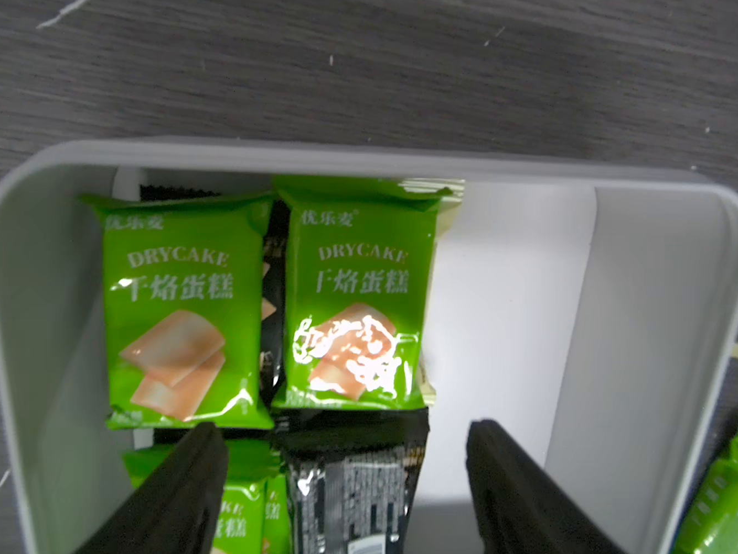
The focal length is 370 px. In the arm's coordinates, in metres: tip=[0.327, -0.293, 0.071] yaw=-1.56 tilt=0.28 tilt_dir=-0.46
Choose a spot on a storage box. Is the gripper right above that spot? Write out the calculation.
Storage box: at (595, 265)
Going straight down, the gripper lands at: (323, 387)
Offset right in the picture ≈ 0.111 m
Offset up in the picture ≈ 0.027 m
Picture right, in the arm's axes = (cos(yaw), sin(yaw)) = (cos(-1.56), sin(-1.56)) = (0.011, -1.000)
Picture up, in the arm's axes = (-sin(yaw), cos(yaw)) = (1.000, 0.011)
Move = offset right × picture right + offset up × picture up = 0.111 × (0.011, -1.000) + 0.027 × (1.000, 0.011) = (0.028, -0.111) m
New position = tip + move = (0.327, -0.293) + (0.028, -0.111) = (0.355, -0.404) m
Length of the move = √(0.028² + (-0.111)²) = 0.114 m
Lined up (within 0.02 m)? 0.114 ≥ 0.02, so no
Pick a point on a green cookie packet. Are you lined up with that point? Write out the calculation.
Green cookie packet: at (360, 247)
Going straight down, the gripper lands at: (323, 387)
Offset right in the picture ≈ 0.011 m
Offset up in the picture ≈ 0.043 m
Picture right, in the arm's axes = (cos(yaw), sin(yaw)) = (cos(-1.56), sin(-1.56)) = (0.011, -1.000)
Picture up, in the arm's axes = (-sin(yaw), cos(yaw)) = (1.000, 0.011)
Move = offset right × picture right + offset up × picture up = 0.011 × (0.011, -1.000) + 0.043 × (1.000, 0.011) = (0.043, -0.011) m
New position = tip + move = (0.327, -0.293) + (0.043, -0.011) = (0.370, -0.304) m
Length of the move = √(0.043² + (-0.011)²) = 0.044 m
Lined up (within 0.02 m)? 0.044 ≥ 0.02, so no
